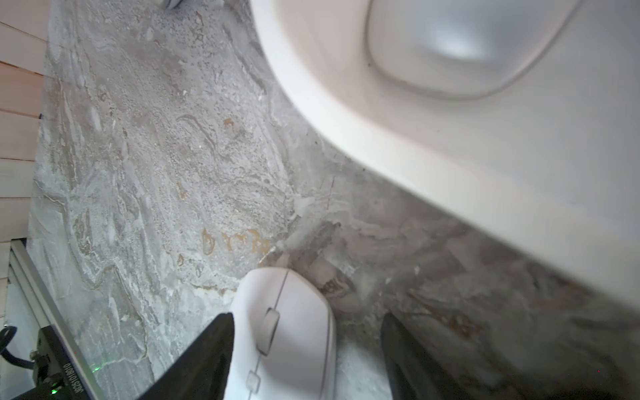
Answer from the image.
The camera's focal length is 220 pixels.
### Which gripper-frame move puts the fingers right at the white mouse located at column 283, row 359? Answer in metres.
0.01 to the left / 0.01 down / 0.01 back

